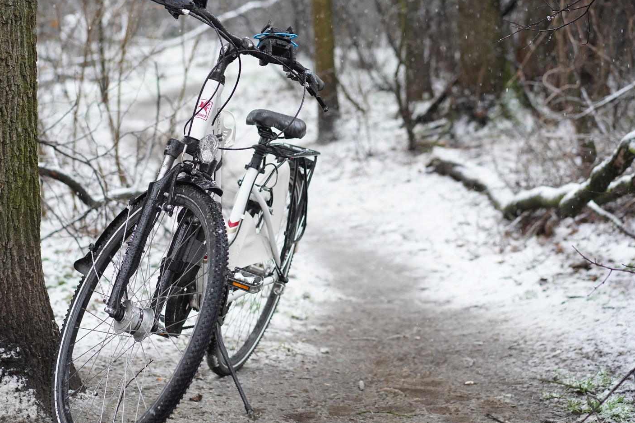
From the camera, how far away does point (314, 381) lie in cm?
327

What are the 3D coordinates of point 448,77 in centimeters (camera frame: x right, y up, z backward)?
(240, 246, -1109)

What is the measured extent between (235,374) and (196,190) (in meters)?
0.94

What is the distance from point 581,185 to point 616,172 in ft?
1.54

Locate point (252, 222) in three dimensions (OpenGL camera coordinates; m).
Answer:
(-0.32, -0.05, -2.91)

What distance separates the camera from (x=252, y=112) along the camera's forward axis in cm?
287

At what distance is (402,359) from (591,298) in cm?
136

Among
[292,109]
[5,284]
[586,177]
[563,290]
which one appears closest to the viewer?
[5,284]

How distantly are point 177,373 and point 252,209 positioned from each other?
1.07 m

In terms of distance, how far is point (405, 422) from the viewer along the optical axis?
2.74 meters

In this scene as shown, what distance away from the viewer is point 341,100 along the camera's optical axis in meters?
14.1

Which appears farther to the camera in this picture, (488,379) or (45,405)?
(488,379)

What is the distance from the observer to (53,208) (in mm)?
5543

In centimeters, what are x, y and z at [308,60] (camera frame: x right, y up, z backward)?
(-30, 459, -1821)

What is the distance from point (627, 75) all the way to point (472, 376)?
436 centimetres

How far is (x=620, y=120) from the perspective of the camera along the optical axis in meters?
6.17

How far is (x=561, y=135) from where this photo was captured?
6.40 metres

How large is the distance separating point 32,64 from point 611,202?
187 inches

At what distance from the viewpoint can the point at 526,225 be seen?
5.77 meters

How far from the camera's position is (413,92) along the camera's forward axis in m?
11.8

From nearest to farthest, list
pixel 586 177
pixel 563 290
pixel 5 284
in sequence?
1. pixel 5 284
2. pixel 563 290
3. pixel 586 177

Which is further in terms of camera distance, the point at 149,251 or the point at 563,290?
the point at 563,290
